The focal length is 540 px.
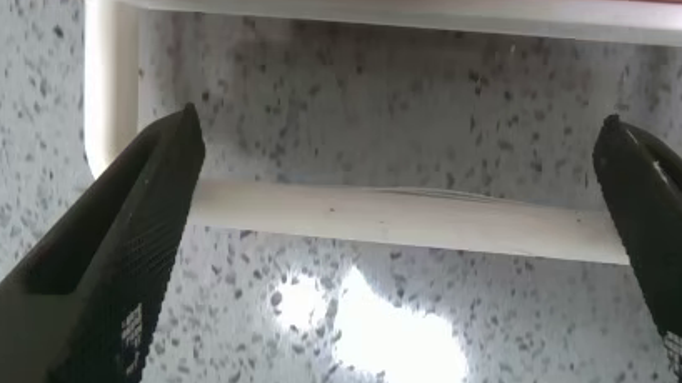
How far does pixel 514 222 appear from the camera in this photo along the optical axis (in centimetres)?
12.3

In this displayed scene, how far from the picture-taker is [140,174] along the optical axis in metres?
0.096

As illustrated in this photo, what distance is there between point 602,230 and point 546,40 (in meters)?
0.059

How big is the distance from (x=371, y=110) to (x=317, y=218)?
0.148 ft

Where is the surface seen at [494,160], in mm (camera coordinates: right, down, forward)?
(45, -9, 158)

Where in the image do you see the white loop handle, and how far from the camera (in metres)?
[396, 213], 0.125 metres

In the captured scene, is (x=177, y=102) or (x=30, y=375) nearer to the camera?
(x=30, y=375)

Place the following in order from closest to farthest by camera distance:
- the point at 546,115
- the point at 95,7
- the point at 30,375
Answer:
the point at 30,375 < the point at 95,7 < the point at 546,115

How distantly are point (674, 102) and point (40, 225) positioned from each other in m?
0.195

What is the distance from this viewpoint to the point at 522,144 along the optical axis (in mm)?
157

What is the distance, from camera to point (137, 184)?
0.093 meters

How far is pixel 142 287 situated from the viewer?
0.090 meters

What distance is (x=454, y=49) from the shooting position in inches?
6.03

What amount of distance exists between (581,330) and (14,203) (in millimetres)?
181

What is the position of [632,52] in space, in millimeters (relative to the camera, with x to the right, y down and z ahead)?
(83, -40, 149)

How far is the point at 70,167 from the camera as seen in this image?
16.9cm

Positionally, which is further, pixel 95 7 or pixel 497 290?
pixel 497 290

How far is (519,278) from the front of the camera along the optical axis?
164 mm
